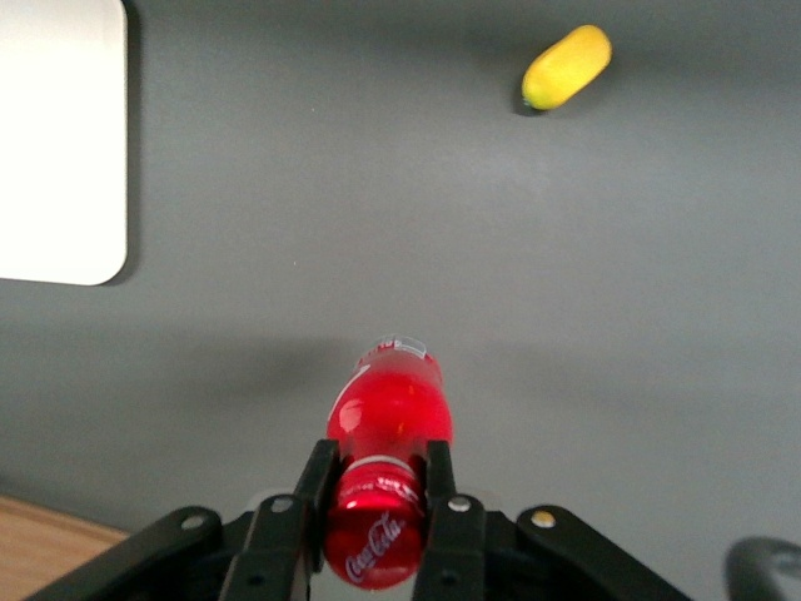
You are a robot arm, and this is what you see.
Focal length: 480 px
The yellow lemon-like fruit is approximately 4.5 cm in width.
Of the bottle and the yellow lemon-like fruit, the camera is farther from the yellow lemon-like fruit.
The actual distance between the yellow lemon-like fruit seen at (573, 61) and the bottle seen at (391, 410) is close to 37.2 cm.
